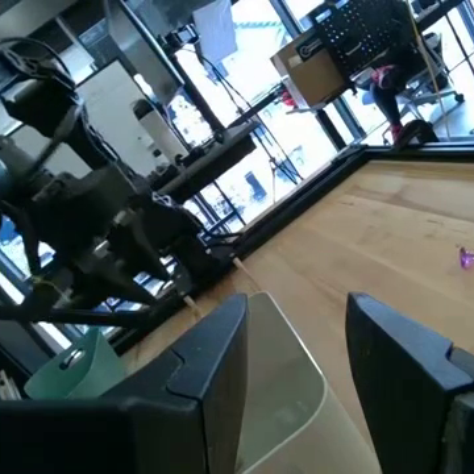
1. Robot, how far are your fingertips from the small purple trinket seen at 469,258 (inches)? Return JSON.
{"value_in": 13.1}
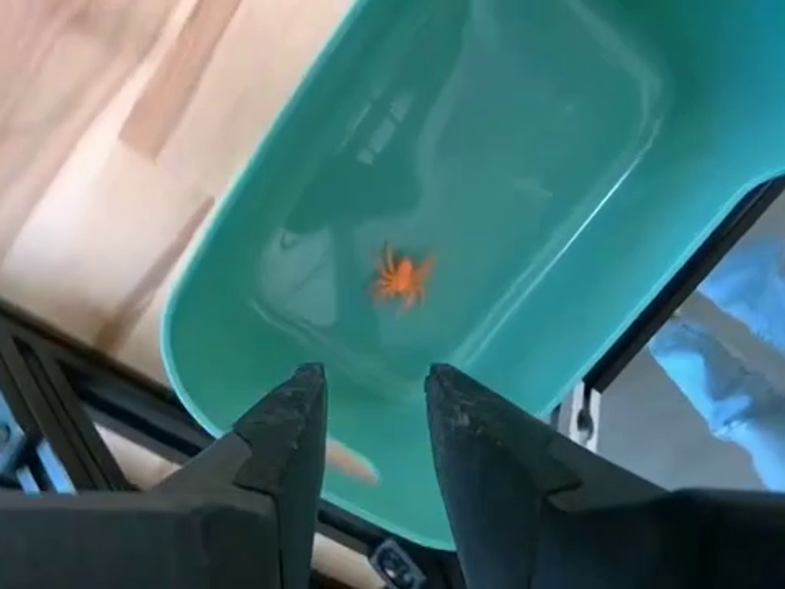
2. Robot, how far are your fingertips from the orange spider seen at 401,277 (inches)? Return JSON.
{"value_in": 4.9}
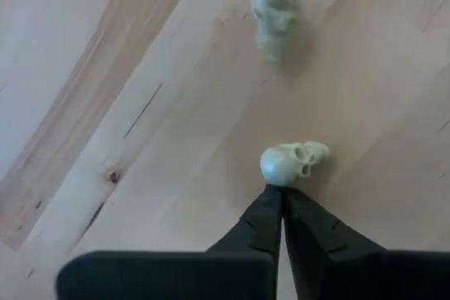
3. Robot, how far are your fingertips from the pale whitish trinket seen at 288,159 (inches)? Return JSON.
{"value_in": 1.0}
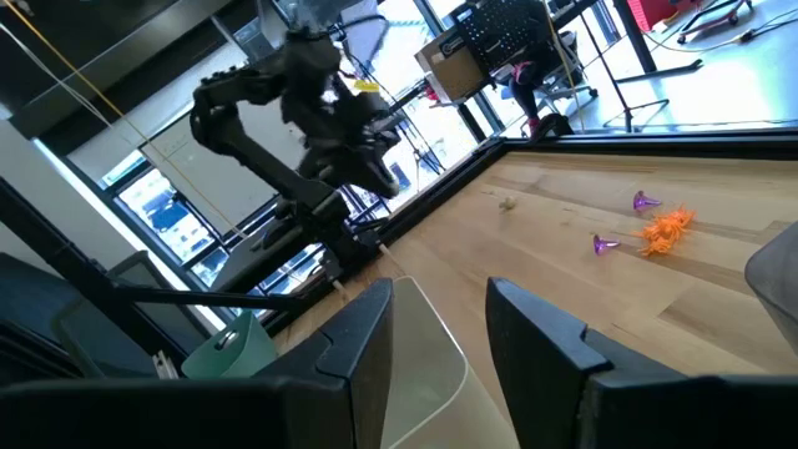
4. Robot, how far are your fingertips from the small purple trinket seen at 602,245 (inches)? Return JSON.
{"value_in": 13.1}
